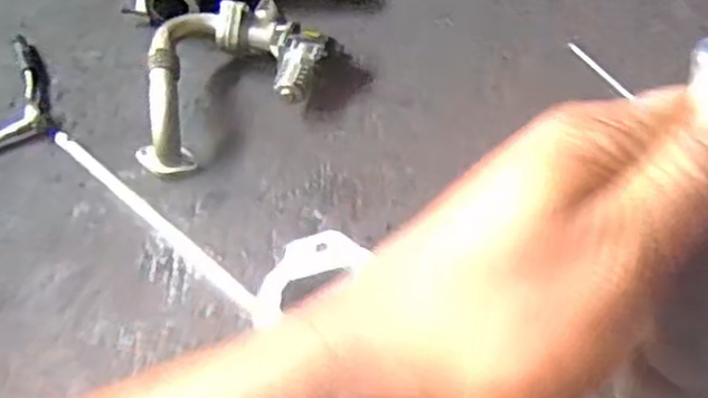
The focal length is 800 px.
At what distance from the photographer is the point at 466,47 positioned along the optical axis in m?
1.200

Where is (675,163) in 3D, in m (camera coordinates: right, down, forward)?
(0.086, -0.009, 0.204)

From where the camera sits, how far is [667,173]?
0.203m

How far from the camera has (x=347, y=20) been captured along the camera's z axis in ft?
3.974

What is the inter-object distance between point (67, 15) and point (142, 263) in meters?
0.471

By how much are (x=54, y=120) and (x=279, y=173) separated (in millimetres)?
305

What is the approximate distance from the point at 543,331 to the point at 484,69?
100.8cm

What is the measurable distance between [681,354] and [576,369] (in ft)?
0.256

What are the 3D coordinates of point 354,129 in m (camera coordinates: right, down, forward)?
(0.004, -0.099, 1.121)

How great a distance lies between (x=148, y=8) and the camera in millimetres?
1204

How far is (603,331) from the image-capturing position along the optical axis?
202 millimetres

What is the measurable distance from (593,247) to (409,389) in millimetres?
59

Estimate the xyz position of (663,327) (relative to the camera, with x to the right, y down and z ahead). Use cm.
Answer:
(10.5, 4.4, 26.4)

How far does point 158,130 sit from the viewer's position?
1.038 m

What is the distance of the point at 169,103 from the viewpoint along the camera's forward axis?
1.051 metres

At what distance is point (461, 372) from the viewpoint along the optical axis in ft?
0.683

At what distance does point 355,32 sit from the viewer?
1.196 m
